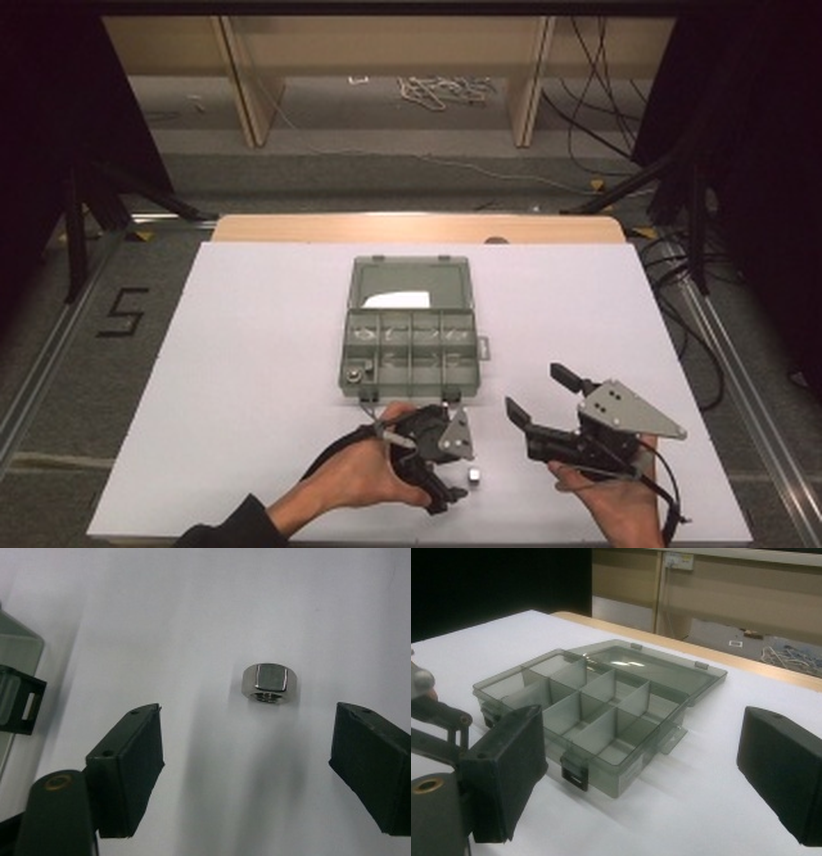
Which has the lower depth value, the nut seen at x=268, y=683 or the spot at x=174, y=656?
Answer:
The nut seen at x=268, y=683
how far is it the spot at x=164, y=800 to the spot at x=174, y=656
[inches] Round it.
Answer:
3 inches
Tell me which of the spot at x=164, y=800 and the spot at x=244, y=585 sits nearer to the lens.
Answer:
The spot at x=164, y=800
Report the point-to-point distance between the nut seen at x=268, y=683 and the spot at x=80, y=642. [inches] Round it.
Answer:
4 inches
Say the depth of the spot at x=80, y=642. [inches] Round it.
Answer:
6 inches
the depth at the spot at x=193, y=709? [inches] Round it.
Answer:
5 inches
